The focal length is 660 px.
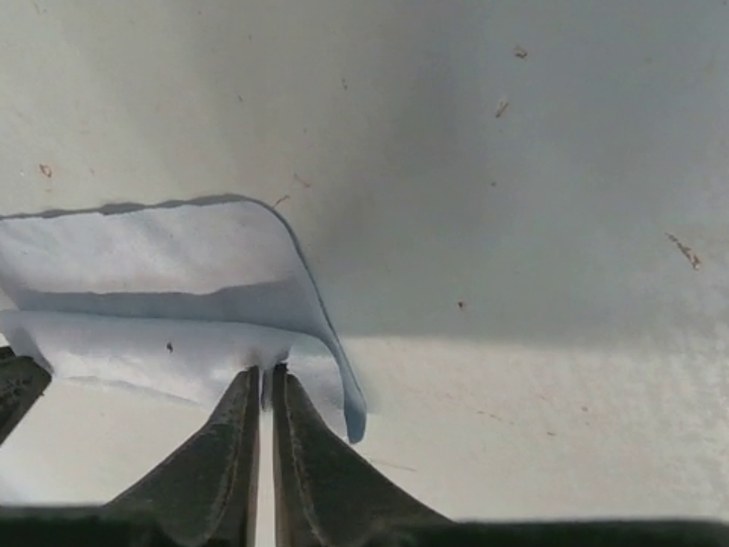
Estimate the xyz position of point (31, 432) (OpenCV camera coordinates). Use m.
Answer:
(-0.172, 0.082, 0.313)

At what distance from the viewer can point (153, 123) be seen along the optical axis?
0.134 m

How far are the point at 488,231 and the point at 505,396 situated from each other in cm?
4.0

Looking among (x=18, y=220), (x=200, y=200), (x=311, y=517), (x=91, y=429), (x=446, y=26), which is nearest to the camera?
(x=311, y=517)

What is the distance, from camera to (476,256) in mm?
118

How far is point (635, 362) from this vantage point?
11.7cm

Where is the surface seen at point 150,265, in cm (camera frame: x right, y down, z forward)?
(-5.6, -0.2, 16.6)

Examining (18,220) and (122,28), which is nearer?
(122,28)

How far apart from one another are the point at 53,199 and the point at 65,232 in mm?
11

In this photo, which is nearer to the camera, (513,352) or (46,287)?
(513,352)

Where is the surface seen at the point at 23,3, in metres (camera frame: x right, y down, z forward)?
(-0.070, -0.056, 0.129)

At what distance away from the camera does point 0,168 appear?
0.171 meters

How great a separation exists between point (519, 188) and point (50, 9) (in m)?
0.097

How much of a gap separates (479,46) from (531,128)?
1.4cm

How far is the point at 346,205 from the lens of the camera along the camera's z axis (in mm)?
124

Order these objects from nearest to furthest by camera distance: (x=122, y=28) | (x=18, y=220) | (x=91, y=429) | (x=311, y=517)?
(x=311, y=517), (x=122, y=28), (x=18, y=220), (x=91, y=429)

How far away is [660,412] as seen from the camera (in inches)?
4.78

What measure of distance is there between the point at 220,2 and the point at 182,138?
1.27 inches

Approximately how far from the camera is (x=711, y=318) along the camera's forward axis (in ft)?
0.348

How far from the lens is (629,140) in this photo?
9.5 centimetres

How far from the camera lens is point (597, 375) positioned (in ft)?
0.402

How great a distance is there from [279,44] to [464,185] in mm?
38

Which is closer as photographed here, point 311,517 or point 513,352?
point 311,517
